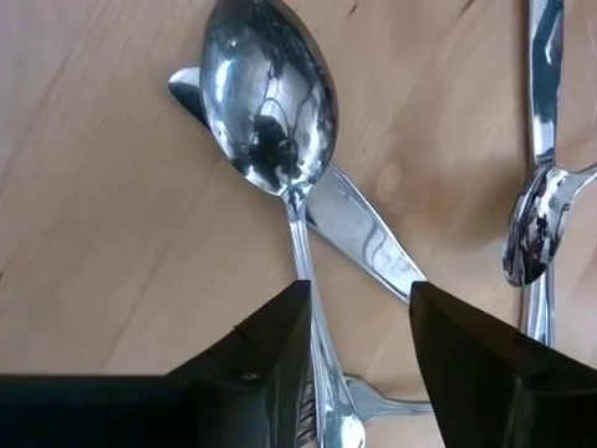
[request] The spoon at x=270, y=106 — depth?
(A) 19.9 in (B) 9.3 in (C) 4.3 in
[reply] C
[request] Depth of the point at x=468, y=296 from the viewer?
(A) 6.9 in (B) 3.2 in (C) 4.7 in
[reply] A
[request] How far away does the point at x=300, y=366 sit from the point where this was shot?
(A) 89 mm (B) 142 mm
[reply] A
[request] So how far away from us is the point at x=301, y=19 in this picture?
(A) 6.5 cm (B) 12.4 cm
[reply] B
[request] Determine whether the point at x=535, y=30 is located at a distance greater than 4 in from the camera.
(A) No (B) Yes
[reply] B
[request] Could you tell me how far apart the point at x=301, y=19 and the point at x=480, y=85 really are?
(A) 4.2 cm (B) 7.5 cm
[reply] B
